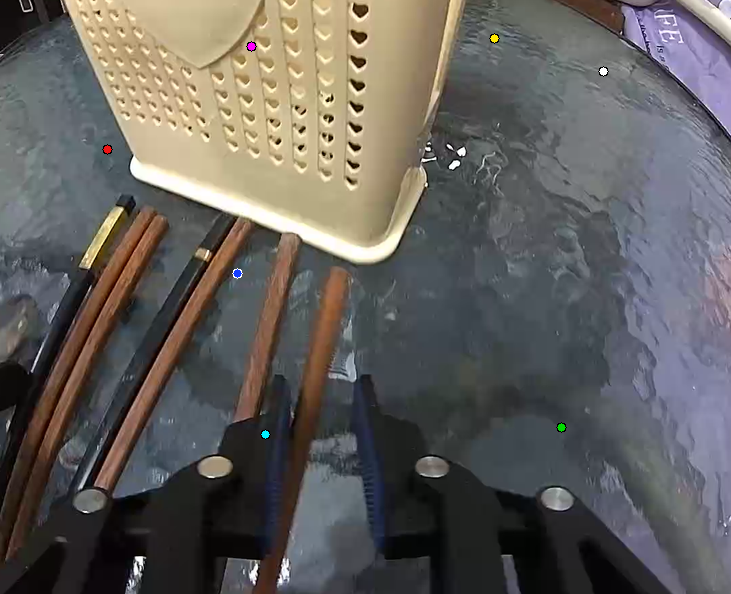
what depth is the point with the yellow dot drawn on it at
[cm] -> 28.4 cm.
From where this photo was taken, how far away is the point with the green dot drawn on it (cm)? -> 13.4 cm.
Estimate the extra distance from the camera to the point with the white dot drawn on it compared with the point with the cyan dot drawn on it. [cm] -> 19.4 cm.
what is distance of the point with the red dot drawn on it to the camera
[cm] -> 18.3 cm.
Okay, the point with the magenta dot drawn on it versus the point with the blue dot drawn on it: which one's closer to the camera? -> The point with the magenta dot drawn on it.
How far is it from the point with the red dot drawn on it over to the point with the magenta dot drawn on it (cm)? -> 14.3 cm.
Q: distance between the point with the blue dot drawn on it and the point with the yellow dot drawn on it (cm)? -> 28.9 cm.
